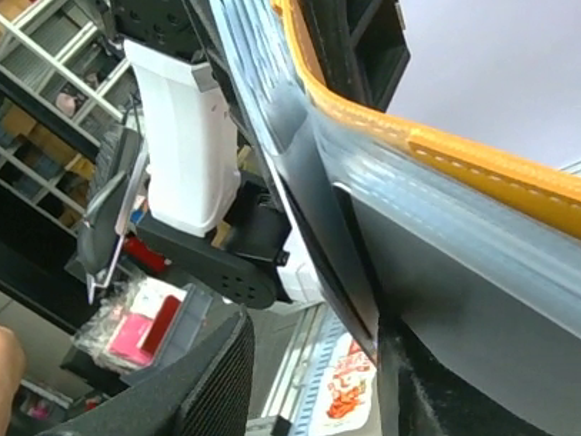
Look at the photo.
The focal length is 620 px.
is point [316, 175] more distant from the lens than point [397, 149]
Write 1 for yes and 0 for no. -> 1
What's the range from the camera to point [20, 197]? -> 4.41 m
depth of point [189, 89] -> 0.37 m
Depth to point [24, 269], please. -> 4.13 m
Does the gap between the lens and point [47, 85] exceed 2 m? Write 1 for yes and 0 for no. -> 1
What is the depth value of point [54, 15]? -> 4.40 m
